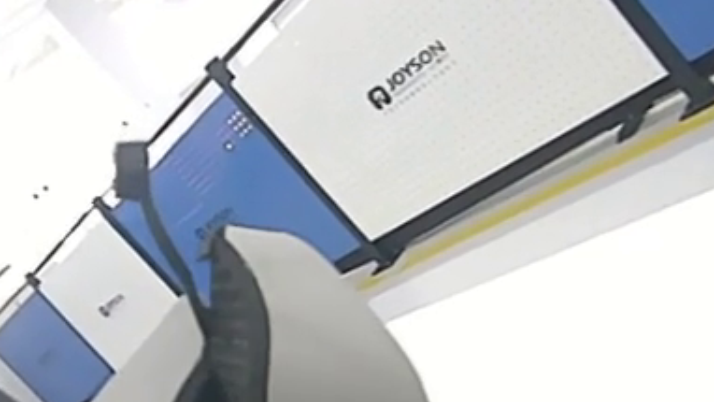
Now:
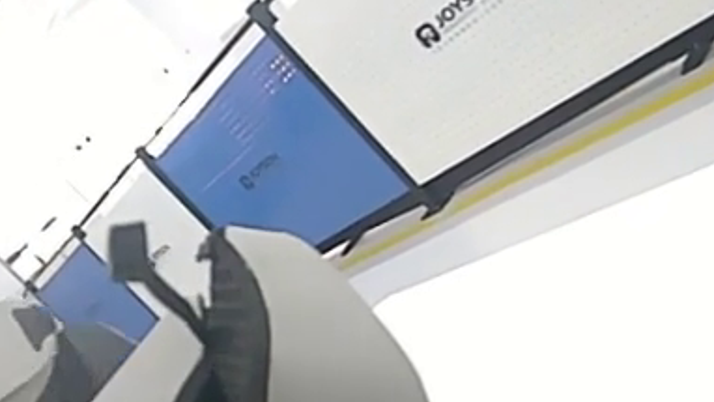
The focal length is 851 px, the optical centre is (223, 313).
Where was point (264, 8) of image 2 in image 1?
[222, 66]
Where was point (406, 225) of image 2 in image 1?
[360, 278]
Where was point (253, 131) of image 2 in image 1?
[209, 184]
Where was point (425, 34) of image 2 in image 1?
[376, 96]
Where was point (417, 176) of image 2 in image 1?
[369, 233]
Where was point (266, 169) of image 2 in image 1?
[219, 222]
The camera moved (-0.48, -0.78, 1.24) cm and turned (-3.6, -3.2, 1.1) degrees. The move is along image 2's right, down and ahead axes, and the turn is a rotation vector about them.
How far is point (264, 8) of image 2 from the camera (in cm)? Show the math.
Match in image 1: (222, 66)
Lens distortion: small
Corrected for the turn = (222, 66) rotated by (3.6, 3.2, -1.1) degrees = (265, 6)
Parallax in y = 6 − 8 = -2 px, too small to triangulate
Depth ≈ 303.3 cm
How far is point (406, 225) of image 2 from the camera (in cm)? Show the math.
Match in image 1: (360, 278)
Lens distortion: small
Corrected for the turn = (360, 278) rotated by (3.6, 3.2, -1.1) degrees = (409, 220)
Parallax in y = 220 − 225 = -5 px, too small to triangulate
Depth ≈ 332.4 cm
